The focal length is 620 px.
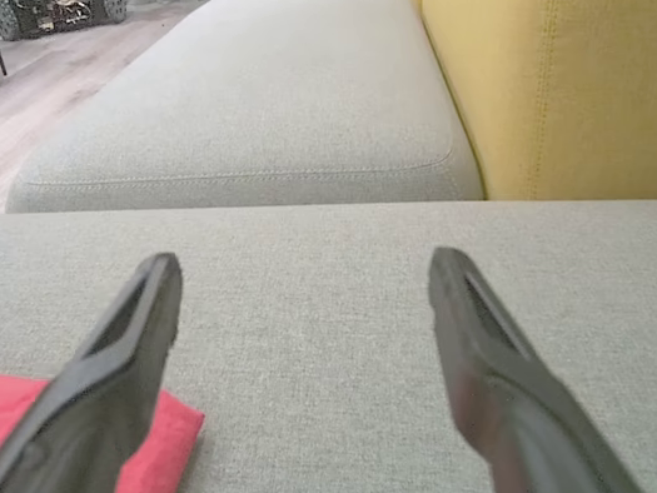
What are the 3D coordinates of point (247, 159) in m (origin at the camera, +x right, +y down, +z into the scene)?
(-0.091, -0.097, 0.682)

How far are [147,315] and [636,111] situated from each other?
56.8 centimetres

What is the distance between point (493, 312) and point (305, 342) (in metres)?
0.262

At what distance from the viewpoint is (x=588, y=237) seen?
443 mm

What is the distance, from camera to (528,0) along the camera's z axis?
1.814 feet

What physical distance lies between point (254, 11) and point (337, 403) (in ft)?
3.743

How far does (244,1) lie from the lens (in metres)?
1.412

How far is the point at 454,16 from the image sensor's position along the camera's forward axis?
35.96 inches

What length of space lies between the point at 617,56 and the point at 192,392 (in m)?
0.451

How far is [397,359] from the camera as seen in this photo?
1.093 feet

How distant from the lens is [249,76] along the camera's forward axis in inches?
33.68

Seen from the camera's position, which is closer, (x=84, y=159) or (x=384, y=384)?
(x=384, y=384)

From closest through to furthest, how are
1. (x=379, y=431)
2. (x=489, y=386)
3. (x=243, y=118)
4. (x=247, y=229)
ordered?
(x=489, y=386) < (x=379, y=431) < (x=247, y=229) < (x=243, y=118)

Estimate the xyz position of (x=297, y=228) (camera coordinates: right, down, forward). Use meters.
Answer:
(-0.024, -0.014, 0.472)

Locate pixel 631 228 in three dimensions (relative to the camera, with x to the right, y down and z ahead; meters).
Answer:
(0.218, -0.013, 0.454)

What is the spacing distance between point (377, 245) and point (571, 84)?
25.9 centimetres

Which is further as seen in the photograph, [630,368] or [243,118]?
[243,118]

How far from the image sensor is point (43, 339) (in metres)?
0.364

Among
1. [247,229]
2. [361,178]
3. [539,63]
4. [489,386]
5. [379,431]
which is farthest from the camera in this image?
[361,178]

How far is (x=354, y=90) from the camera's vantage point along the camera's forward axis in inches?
31.50

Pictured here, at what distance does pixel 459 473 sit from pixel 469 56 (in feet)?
2.030

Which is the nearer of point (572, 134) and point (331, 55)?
point (572, 134)

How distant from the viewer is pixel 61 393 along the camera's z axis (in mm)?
77
